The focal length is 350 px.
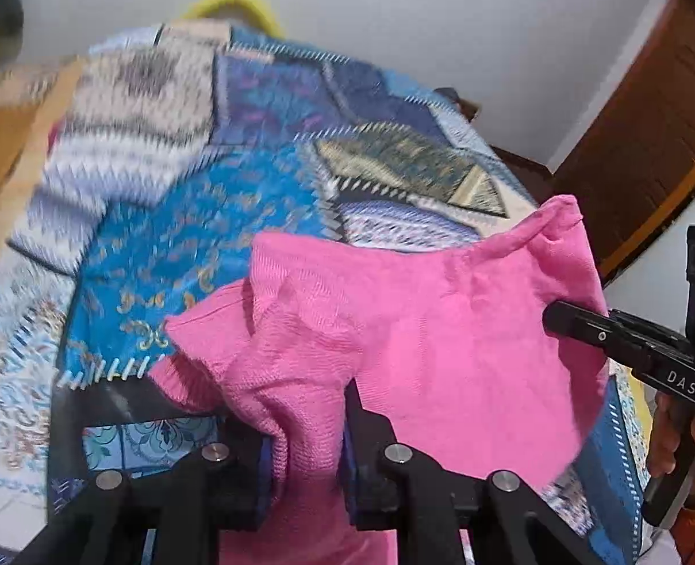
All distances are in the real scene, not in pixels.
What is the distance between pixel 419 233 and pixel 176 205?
22.9 cm

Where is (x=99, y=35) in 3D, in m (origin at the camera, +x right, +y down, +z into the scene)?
(-0.881, -0.946, 0.822)

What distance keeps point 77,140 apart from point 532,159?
98.05 inches

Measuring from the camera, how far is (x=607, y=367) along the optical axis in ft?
0.572

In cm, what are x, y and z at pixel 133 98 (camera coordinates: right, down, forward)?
(-29.4, -26.8, 38.3)

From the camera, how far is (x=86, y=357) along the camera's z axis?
0.182 metres

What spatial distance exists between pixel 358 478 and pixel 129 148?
0.434 m

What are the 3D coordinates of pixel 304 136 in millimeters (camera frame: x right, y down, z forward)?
(-53, -196, 441)

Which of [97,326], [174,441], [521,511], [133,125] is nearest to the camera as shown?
[521,511]

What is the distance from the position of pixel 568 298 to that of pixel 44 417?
345mm

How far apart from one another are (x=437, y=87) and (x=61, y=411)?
181.5 centimetres

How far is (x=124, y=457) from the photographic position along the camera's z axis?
155 mm

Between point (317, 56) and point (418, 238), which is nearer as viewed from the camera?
point (418, 238)

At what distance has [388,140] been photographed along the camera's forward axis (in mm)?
410

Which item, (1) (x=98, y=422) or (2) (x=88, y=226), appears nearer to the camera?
(1) (x=98, y=422)

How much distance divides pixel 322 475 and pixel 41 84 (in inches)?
31.02

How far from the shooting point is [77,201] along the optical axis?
26.2 cm

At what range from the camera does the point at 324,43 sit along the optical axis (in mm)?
1198

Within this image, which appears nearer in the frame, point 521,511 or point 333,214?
point 521,511

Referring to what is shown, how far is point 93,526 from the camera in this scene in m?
0.043

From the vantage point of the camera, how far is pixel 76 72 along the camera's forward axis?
0.358m

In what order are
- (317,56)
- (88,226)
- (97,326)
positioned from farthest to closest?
(317,56) → (88,226) → (97,326)

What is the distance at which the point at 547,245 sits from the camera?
0.189 m
